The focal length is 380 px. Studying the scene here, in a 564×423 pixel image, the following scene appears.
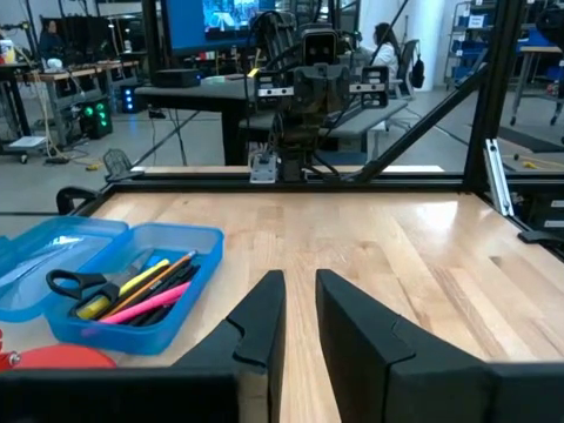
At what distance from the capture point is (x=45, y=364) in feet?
1.031

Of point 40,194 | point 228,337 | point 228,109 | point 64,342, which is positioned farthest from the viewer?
point 40,194

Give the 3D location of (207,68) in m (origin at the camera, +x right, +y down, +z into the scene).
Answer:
(-0.278, -0.529, 1.397)

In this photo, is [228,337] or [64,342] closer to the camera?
[228,337]

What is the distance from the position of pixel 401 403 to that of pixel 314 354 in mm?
338

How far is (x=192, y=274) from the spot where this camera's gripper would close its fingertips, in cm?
39.3

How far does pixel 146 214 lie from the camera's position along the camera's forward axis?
2.221 feet

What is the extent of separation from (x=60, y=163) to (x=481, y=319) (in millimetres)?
4179

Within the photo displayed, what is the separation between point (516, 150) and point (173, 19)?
365.6cm

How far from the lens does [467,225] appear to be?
640 millimetres

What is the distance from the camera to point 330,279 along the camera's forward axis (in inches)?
3.87

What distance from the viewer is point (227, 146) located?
49.31 inches

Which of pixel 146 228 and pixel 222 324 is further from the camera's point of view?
pixel 146 228

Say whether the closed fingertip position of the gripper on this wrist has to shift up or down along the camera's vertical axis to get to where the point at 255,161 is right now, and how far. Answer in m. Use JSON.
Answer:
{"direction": "up", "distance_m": 0.129}

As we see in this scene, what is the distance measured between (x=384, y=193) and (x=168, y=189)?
44.1 centimetres

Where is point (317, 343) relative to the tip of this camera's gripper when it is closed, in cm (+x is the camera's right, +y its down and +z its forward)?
(3.2, 11.4, 27.6)

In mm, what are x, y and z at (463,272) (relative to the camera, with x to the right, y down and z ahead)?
(238, 80, 513)

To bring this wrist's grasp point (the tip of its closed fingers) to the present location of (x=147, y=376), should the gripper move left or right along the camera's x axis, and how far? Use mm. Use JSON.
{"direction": "left", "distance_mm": 16}

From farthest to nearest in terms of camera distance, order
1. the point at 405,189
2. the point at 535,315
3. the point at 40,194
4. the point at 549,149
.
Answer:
1. the point at 549,149
2. the point at 40,194
3. the point at 405,189
4. the point at 535,315

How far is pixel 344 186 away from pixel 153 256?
409mm

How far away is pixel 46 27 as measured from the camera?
4066mm

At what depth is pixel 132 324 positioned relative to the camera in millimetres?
410

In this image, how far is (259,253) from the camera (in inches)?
21.79

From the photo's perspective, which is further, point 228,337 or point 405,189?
point 405,189

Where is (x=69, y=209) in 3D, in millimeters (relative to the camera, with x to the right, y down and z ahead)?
(-404, -3, 699)

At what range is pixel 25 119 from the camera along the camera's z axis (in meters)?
4.259

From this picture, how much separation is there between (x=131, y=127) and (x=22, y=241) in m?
4.935
